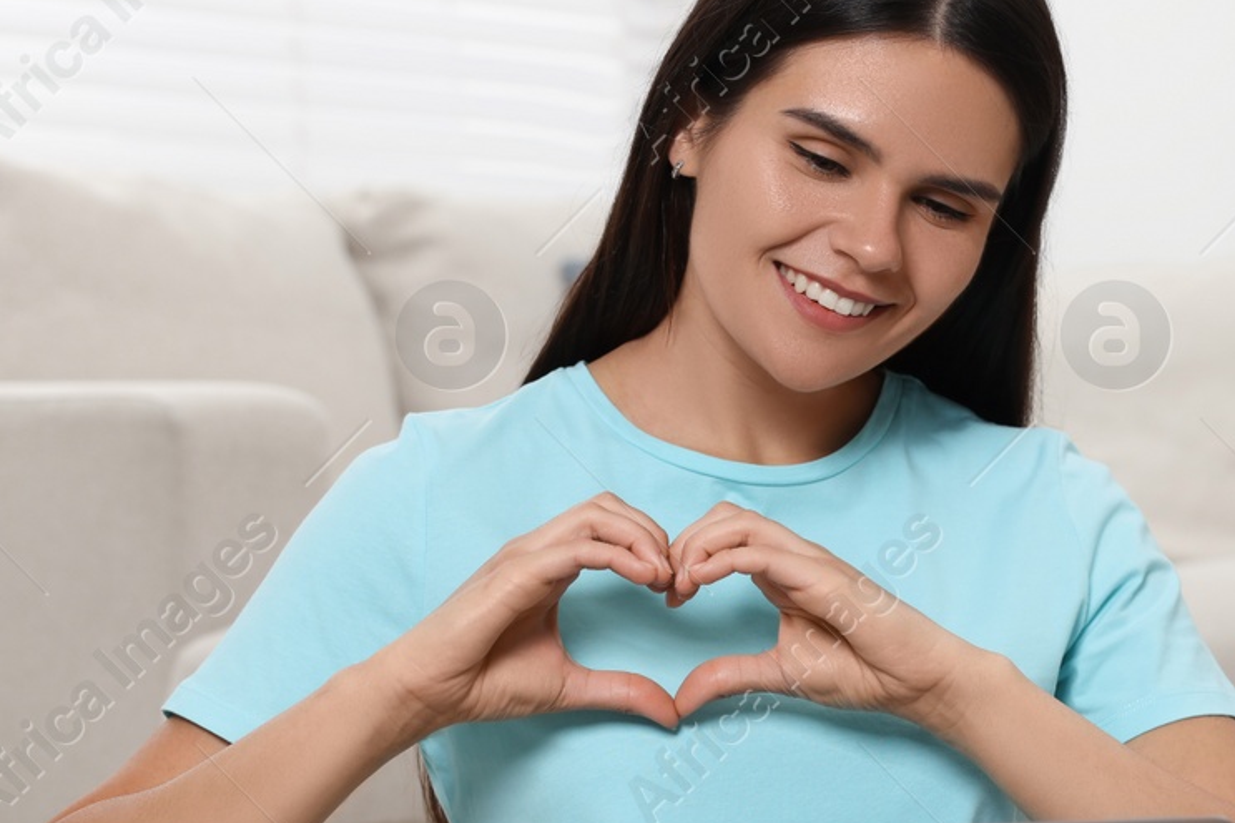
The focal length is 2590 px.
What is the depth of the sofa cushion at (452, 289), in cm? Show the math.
Edges: (332, 207), (604, 209)
True span ≈ 32.6 cm
Apparent span = √((604 − 332)² + (209 − 207)²) = 272 px
Depth = focal length × true span ÷ apparent span = 2590 × 32.6 ÷ 272 = 310.4 cm
